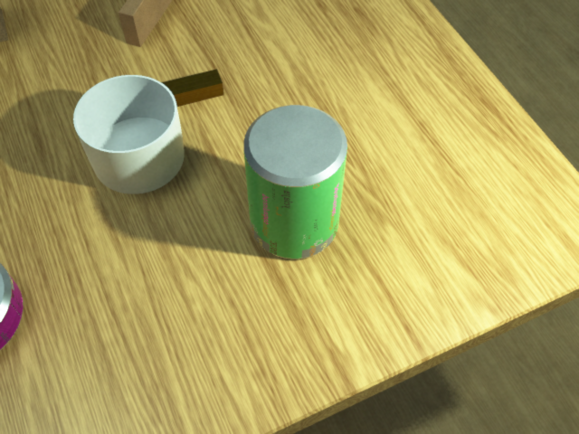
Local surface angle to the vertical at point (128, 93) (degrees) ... 1°
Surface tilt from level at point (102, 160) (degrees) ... 89°
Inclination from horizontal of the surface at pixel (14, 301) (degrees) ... 89°
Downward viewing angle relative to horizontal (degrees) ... 57°
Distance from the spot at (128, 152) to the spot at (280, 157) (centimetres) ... 13.9cm
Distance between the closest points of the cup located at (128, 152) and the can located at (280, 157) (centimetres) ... 7.7cm
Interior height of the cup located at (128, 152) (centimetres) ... 5.2cm
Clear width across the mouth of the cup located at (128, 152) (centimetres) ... 8.1cm
